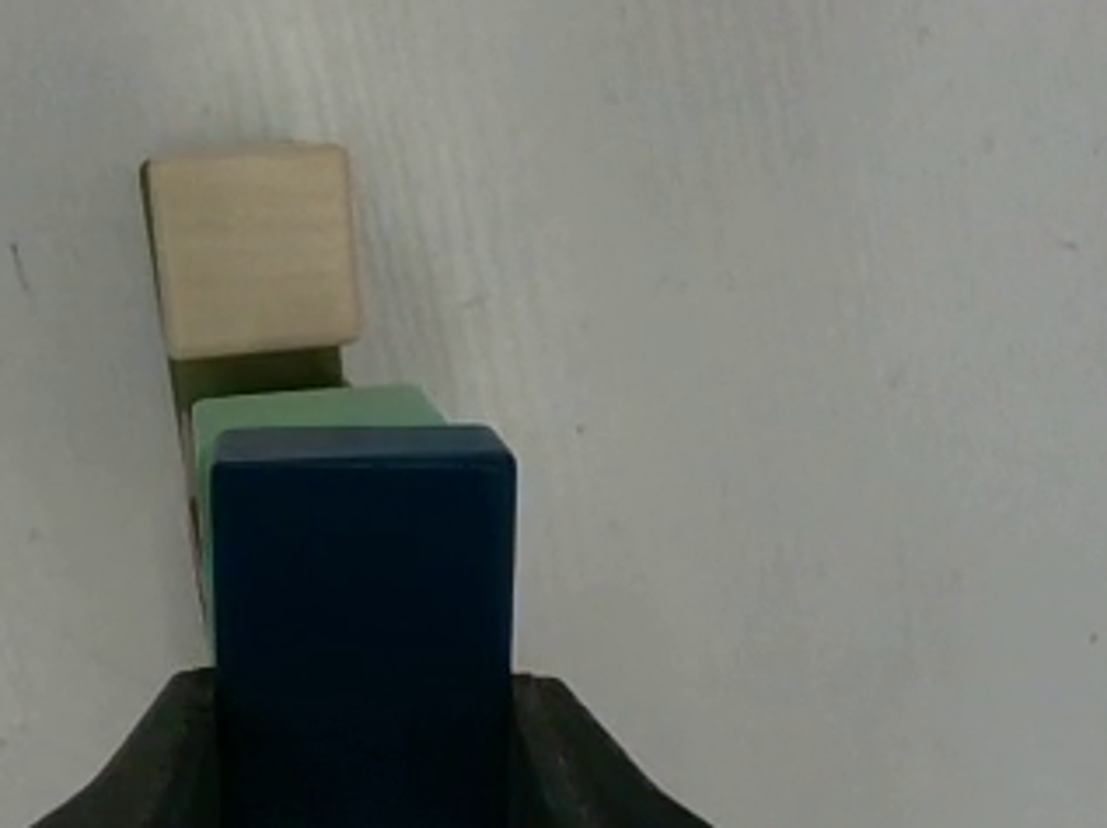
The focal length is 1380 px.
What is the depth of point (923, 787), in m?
0.303
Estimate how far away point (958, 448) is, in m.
0.285
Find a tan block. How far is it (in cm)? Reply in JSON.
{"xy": [253, 249], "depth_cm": 19.9}
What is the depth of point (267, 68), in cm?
24.8
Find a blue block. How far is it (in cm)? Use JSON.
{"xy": [357, 658], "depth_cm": 12.8}
